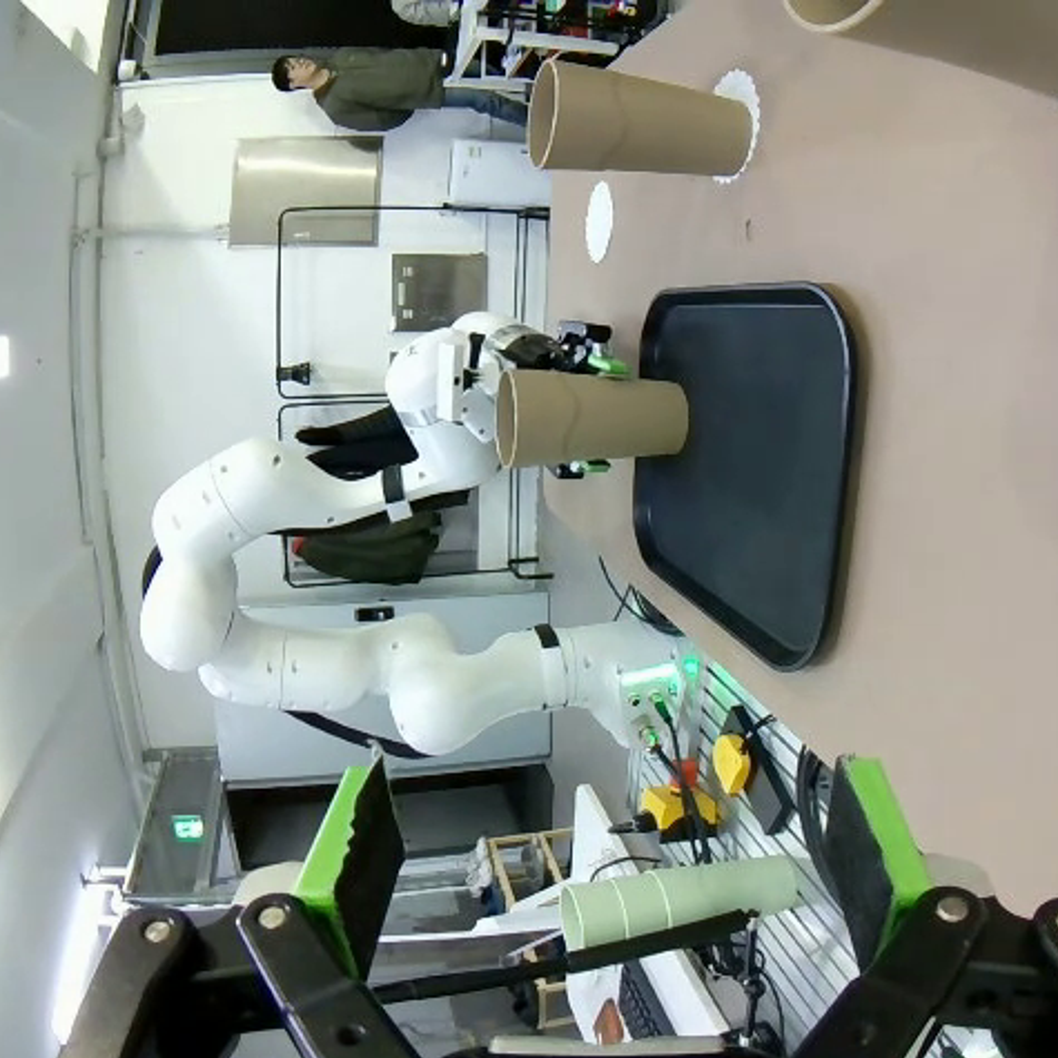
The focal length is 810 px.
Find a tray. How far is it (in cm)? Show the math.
Pixel: (738, 517)
Edge pixels: (735, 635), (753, 286)
Size in the image = √((753 - 735)² + (635 - 286)²) = 349 px
Actual size ≈ 26.3 cm
Depth = focal length × actual size / size in the image = 810 × 26.3 / 349 = 61.0 cm
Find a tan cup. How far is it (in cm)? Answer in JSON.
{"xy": [595, 121], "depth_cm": 50.3}
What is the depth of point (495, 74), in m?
3.087
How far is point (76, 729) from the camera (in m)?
3.243
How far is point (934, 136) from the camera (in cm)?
36.8
